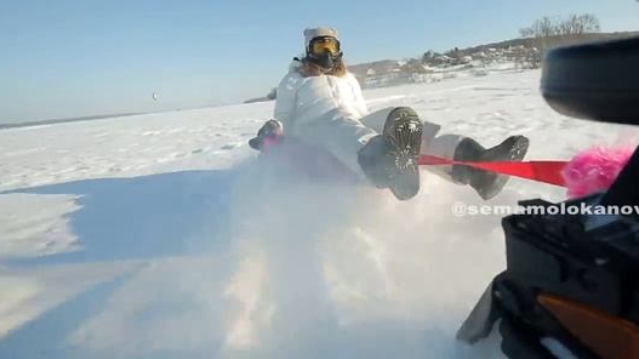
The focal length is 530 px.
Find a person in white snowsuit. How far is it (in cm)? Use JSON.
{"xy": [372, 134], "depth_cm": 185.4}
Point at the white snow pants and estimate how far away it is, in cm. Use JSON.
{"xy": [365, 129], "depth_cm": 189.9}
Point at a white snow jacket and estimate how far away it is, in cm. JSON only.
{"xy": [315, 98], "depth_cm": 241.5}
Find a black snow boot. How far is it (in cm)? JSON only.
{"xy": [394, 154], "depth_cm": 159.6}
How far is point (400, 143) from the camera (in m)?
1.62
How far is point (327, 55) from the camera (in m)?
2.73
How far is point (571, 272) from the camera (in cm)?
68.2
